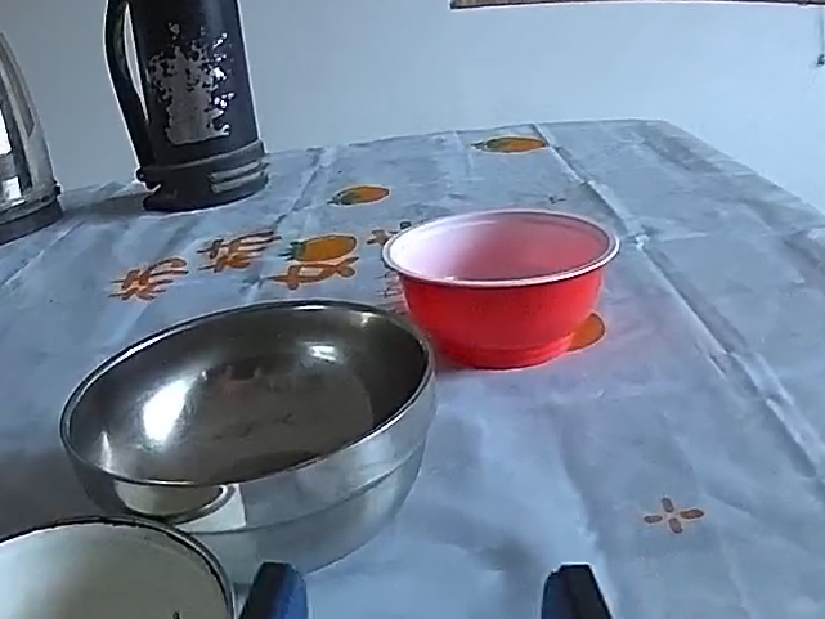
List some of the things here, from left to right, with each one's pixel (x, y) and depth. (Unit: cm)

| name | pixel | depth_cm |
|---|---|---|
| stainless steel bowl | [292, 433] | 27.7 |
| red plastic bowl | [507, 288] | 34.1 |

